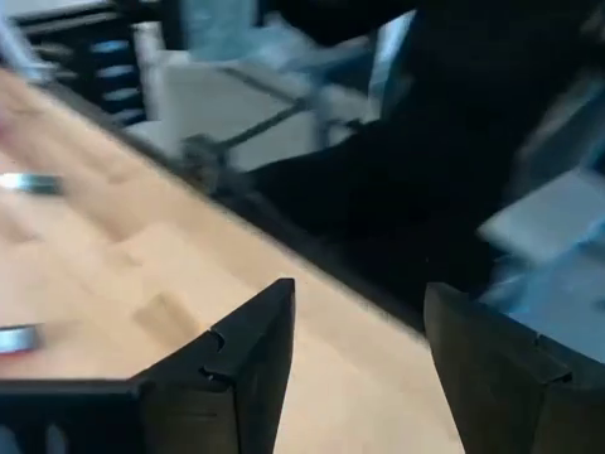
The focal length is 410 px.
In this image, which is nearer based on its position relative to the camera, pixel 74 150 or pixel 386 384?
pixel 386 384

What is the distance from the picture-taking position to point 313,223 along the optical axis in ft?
1.45

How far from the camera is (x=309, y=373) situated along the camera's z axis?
12.19 inches

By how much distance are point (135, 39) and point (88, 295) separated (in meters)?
0.59

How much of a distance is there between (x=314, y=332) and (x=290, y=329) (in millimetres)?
247

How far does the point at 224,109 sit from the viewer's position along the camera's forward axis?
238.3cm

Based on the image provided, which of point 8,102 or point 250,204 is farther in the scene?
point 8,102

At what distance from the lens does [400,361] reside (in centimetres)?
32.4

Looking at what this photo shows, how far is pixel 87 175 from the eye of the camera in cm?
45.1

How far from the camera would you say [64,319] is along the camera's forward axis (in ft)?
1.06

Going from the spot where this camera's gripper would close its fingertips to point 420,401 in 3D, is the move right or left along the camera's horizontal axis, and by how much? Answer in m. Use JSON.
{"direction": "right", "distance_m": 0.071}

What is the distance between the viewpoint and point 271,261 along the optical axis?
38.8cm

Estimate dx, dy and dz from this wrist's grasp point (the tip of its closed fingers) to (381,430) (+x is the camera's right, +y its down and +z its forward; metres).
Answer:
(0.038, 0.124, 0.174)

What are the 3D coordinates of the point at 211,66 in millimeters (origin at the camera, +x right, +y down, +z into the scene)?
(-605, -1072, 2771)

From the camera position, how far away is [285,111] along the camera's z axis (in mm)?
2455

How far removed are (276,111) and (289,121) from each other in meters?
0.13

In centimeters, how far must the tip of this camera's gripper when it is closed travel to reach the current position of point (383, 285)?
29.5

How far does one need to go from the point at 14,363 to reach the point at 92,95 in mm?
578

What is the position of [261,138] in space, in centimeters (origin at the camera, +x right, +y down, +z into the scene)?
(-21.4, -47.3, 219.9)

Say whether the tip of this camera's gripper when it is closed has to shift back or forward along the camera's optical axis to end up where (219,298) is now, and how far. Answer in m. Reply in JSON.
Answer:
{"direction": "forward", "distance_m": 0.243}

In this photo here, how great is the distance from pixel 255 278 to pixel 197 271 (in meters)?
0.05

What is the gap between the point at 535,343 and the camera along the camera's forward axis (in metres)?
0.07

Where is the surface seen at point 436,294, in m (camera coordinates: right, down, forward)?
(0.032, 0.016, 0.096)

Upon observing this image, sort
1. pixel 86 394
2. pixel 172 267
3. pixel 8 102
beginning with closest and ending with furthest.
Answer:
pixel 86 394
pixel 172 267
pixel 8 102

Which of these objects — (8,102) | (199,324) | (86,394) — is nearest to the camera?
(86,394)

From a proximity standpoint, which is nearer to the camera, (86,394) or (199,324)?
(86,394)

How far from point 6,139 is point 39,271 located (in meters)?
0.22
